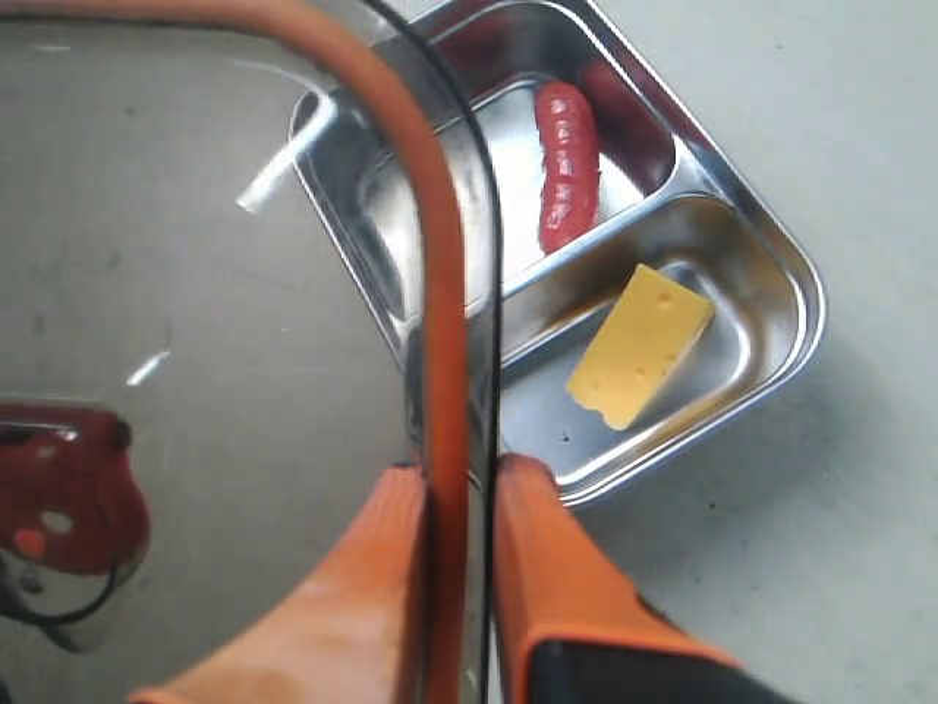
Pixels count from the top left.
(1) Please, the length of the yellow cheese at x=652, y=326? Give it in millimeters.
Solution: 65 mm
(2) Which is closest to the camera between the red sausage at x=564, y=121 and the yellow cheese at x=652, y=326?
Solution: The yellow cheese
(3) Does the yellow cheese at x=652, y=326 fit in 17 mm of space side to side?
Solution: No
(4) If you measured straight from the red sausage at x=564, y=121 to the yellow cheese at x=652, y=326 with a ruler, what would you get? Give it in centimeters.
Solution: 11.7 cm
